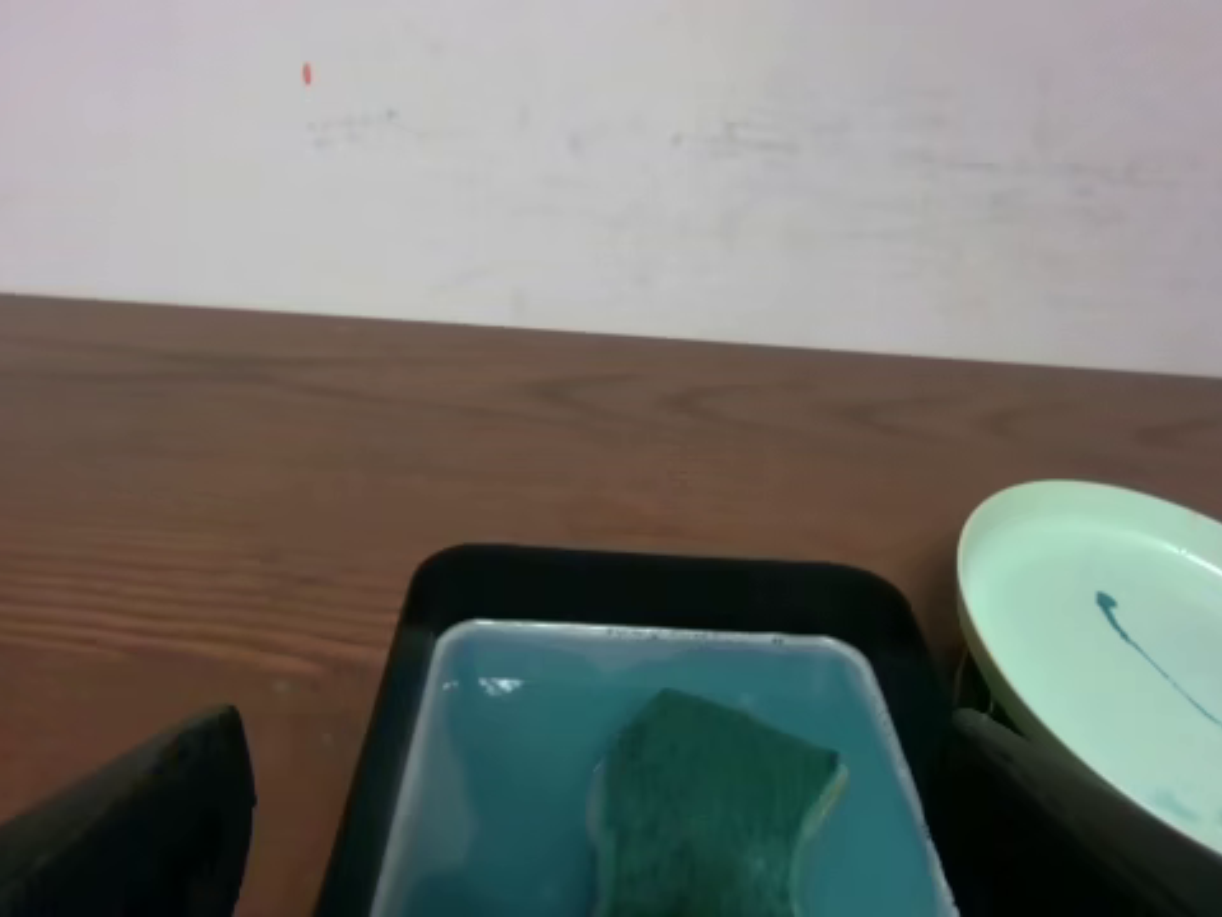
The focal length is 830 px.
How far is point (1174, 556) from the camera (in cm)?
37.1
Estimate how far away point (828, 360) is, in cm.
61.4
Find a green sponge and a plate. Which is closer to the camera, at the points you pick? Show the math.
Green sponge: pixel (719, 790), depth ≈ 25.0 cm
Plate: pixel (1182, 663), depth ≈ 33.1 cm
Depths: 25.0 < 33.1
Closer: green sponge
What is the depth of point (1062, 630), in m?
0.339
